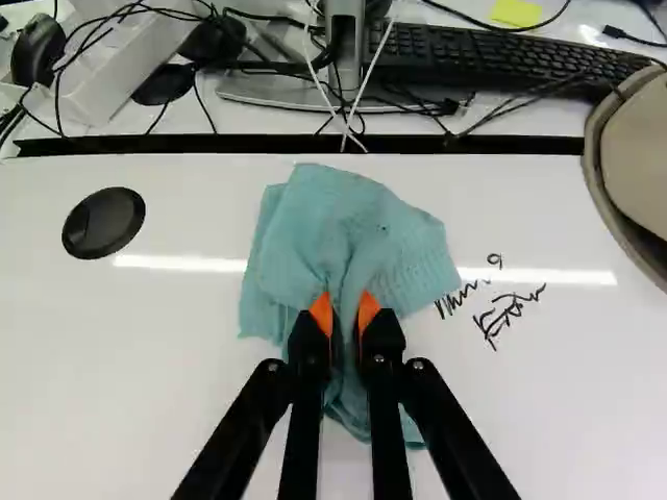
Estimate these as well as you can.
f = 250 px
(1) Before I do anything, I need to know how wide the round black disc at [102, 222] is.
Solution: 0.094 m.
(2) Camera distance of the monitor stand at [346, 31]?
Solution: 0.259 m.
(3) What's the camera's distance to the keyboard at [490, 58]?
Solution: 0.308 m.
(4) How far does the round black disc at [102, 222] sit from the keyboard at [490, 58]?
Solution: 0.498 m.
